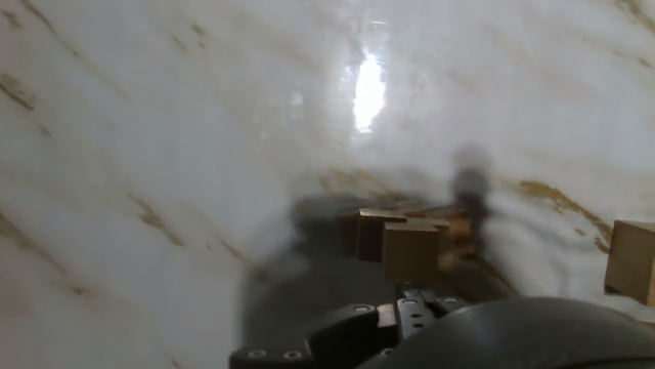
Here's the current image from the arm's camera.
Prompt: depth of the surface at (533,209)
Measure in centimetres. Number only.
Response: 34.4

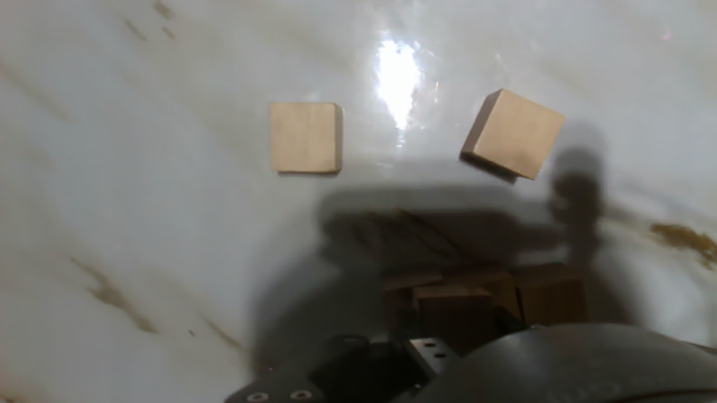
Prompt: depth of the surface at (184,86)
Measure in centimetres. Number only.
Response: 24.8

